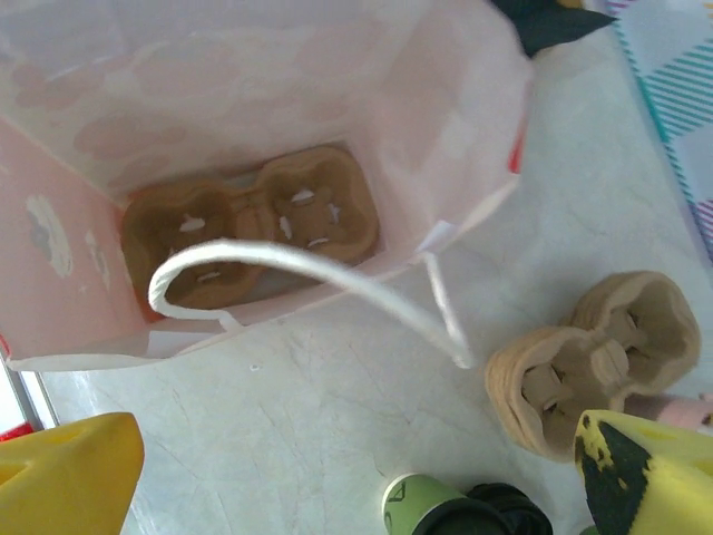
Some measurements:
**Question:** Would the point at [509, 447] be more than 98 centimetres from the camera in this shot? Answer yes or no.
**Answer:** No.

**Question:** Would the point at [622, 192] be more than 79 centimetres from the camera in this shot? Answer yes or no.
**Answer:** No.

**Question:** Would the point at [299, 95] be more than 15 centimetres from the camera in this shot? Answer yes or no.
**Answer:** Yes.

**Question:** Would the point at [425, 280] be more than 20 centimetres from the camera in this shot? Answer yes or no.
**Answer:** Yes.

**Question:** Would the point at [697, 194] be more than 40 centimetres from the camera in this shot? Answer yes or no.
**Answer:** Yes.

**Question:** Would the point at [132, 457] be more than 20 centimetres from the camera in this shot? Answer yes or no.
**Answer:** No.

